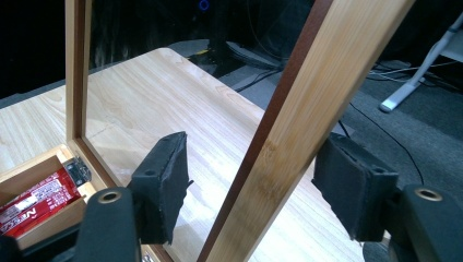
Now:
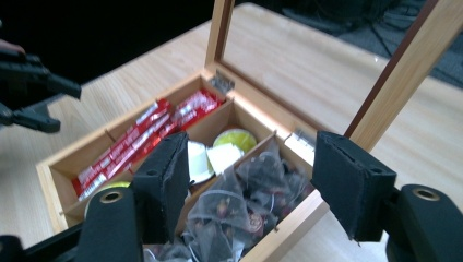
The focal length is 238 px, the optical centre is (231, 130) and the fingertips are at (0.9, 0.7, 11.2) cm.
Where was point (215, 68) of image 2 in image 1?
[75, 148]
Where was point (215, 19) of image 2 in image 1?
[68, 84]
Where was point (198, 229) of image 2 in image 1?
out of view
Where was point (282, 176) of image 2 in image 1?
out of view
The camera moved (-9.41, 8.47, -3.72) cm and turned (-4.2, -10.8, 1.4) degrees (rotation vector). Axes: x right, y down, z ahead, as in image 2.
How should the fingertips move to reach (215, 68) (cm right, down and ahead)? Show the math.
Match in image 1: (75, 148)
Lens distortion: small
Without the rotation = (75, 148) rotated by (4.2, 10.8, -1.4) degrees = (133, 133)
Shift in x = 133 - 215 = -82 px
Pixels from centre = 133 - 231 = -98 px
Depth = (focal length * move right - pixels from centre * move ahead) / shift = (238 * (-9.41) - (-98) * (-3.72)) / (-82) = (-2239.58 - 364.56) / (-82) = -2604.14 / (-82) = 31.8 cm
Right of the camera = (x - centre x) * depth / focal length = (215 - 231) * 31.8 / 238 = -2.1 cm
Down from the camera = (y - centre y) * depth / focal length = (68 - 130) * 31.8 / 238 = -8.3 cm
Offset = (right, down, depth) - fingertips = (-2.1, -8.3, 31.8) - (0.9, 0.7, 11.2) = (-3.0, -9.0, 20.6) cm
Would the fingertips close on that exact spot? no
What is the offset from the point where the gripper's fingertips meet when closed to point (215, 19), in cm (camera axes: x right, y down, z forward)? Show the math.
Match in image 1: (68, 84)
Lens distortion: small
Without the rotation = (68, 84) rotated by (4.2, 10.8, -1.4) degrees = (124, 74)
Shift in x = 124 - 215 = -91 px
Pixels from centre = 124 - 231 = -107 px
Depth = (focal length * move right - pixels from centre * move ahead) / shift = (238 * (-9.41) - (-107) * (-3.72)) / (-91) = (-2239.58 - 398.04) / (-91) = -2637.62 / (-91) = 29.0 cm
Right of the camera ~ -1.9 cm
Down from the camera ~ -13.7 cm
Offset = (right, down, depth) - fingertips = (-1.9, -13.7, 29.0) - (0.9, 0.7, 11.2) = (-2.8, -14.4, 17.8) cm
Would the fingertips close on that exact spot? no
